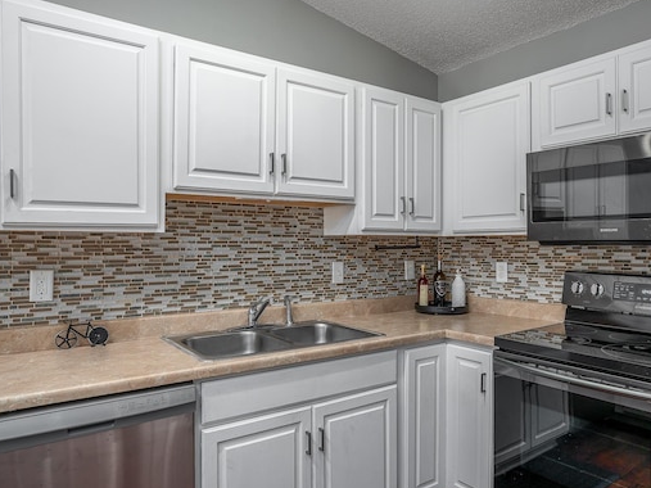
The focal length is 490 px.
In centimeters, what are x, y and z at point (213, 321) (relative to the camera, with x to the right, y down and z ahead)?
(-51, 35, 229)

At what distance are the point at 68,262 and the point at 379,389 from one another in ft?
4.36

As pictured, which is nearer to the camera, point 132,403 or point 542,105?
point 132,403

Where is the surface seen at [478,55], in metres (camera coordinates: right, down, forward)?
(0.88, -1.08, 2.79)

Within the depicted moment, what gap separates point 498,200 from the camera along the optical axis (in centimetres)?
241

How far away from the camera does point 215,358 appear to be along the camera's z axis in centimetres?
171

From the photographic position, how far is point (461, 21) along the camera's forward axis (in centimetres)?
248

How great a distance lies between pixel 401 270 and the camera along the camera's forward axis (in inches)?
117

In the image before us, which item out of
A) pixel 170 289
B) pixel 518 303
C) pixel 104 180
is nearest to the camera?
pixel 104 180

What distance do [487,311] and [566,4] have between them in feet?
5.30

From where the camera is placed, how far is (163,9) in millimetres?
2159

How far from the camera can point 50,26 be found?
166cm

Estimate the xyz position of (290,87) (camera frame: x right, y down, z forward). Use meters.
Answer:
(-0.15, -0.68, 2.16)

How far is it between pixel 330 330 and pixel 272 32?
4.89 ft

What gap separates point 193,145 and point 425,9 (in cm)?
137

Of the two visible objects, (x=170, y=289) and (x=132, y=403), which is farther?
(x=170, y=289)

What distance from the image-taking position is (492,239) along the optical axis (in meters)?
2.80

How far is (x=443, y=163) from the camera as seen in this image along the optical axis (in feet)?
8.90

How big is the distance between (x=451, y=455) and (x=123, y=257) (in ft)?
5.59

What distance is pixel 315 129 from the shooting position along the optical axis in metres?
2.23

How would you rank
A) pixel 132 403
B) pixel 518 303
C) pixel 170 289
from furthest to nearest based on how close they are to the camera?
pixel 518 303 > pixel 170 289 > pixel 132 403

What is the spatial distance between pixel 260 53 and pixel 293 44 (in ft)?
0.67

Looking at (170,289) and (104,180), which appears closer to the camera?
(104,180)
